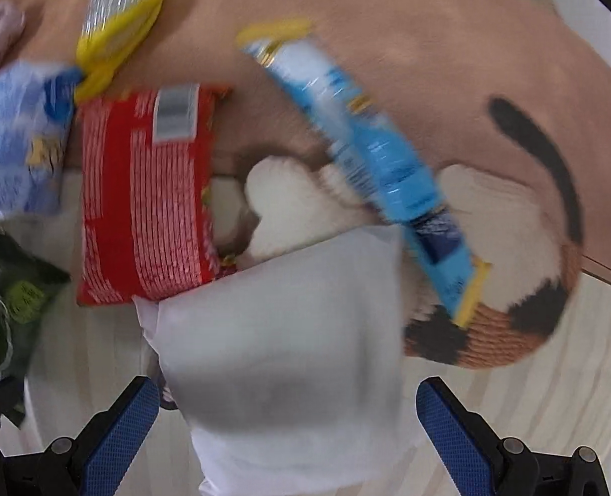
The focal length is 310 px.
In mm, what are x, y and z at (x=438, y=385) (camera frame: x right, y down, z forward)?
(48, 47, 95)

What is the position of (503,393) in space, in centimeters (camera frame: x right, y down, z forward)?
(15.2, 10.2, 17.8)

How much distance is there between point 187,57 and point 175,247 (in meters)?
0.125

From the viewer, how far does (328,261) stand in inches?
5.36

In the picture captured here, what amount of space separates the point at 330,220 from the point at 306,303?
5.4 centimetres

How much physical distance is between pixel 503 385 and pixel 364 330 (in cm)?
14.3

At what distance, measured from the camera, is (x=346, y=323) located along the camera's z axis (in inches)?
5.17

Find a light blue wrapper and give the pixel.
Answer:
[370,151]

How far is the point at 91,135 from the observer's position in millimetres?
127

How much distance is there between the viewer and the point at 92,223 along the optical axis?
0.129 m

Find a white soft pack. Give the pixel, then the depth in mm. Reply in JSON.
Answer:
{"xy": [285, 366], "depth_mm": 124}

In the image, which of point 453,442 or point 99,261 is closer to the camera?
point 453,442

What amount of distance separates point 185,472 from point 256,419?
0.113 metres

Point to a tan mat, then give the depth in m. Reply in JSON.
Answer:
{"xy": [390, 36], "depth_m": 0.166}

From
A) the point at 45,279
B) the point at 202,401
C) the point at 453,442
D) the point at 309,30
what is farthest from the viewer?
the point at 309,30

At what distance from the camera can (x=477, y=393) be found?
0.176 metres

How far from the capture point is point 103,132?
5.05 inches

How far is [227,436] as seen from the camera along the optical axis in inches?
4.69

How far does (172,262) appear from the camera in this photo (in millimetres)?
138

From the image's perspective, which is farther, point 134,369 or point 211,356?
point 134,369
